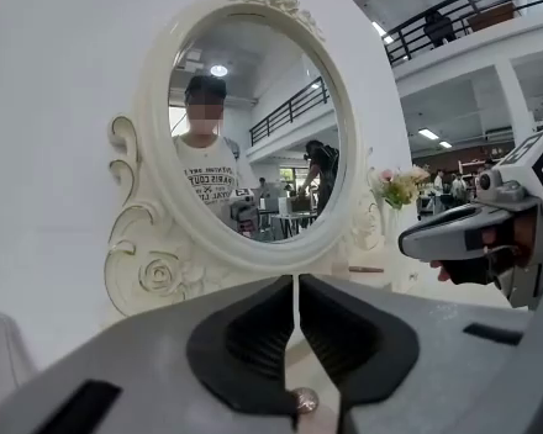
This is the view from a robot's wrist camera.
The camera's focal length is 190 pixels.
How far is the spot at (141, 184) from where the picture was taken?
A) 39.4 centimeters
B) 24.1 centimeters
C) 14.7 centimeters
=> B) 24.1 centimeters
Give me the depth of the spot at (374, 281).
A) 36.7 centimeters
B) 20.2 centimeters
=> A) 36.7 centimeters
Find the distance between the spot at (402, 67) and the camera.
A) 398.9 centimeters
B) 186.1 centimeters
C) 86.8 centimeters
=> B) 186.1 centimeters
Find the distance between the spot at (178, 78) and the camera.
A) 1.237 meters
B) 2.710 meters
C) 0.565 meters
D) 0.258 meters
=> D) 0.258 meters
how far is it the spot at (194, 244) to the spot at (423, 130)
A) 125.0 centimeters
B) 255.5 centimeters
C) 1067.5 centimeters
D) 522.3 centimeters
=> D) 522.3 centimeters
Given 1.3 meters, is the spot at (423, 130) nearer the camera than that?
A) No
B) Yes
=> A) No
